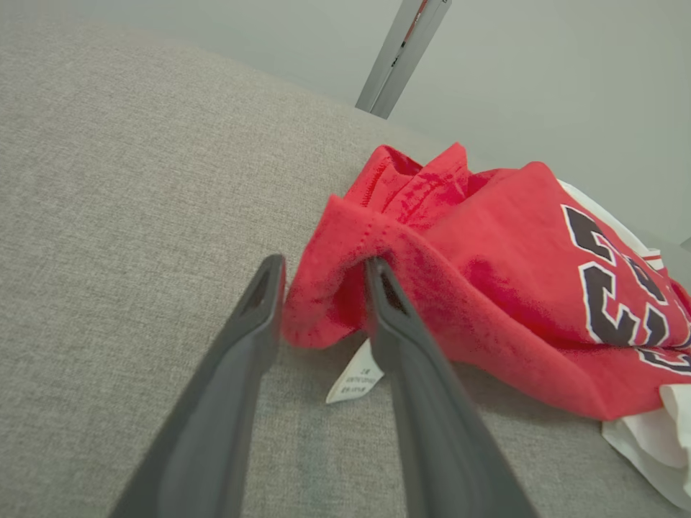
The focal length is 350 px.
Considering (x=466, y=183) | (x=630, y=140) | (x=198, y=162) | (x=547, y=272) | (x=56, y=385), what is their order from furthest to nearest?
(x=630, y=140)
(x=466, y=183)
(x=198, y=162)
(x=547, y=272)
(x=56, y=385)

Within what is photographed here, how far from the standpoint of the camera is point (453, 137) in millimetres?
757

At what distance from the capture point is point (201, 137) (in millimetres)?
225

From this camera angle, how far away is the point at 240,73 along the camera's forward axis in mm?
326

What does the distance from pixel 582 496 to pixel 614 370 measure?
6.6cm

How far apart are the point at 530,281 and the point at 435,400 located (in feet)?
0.429

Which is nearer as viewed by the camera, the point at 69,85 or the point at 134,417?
the point at 134,417

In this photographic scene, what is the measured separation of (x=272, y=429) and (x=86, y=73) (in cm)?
26.7

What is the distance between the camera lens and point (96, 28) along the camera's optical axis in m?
0.280

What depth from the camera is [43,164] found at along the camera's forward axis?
16.3 cm

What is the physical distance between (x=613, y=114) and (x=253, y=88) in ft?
2.555

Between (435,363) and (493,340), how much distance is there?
0.076 m

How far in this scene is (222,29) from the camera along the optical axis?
0.578 m

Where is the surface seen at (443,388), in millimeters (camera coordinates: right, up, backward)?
(19, -25, -70)

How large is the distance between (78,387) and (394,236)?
12.2 cm

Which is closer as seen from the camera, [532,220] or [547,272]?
[547,272]

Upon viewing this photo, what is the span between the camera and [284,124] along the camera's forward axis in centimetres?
28.0

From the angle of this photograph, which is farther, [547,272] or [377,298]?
[547,272]

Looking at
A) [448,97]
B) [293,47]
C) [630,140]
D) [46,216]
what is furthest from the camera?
[630,140]

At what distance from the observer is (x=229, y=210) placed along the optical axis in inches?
7.59

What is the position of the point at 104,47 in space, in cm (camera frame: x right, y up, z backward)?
(-19.7, 17.4, -26.0)

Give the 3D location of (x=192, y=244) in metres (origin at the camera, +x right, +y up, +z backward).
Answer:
(-0.076, 0.007, -0.170)

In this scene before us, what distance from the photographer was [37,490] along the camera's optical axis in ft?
0.321
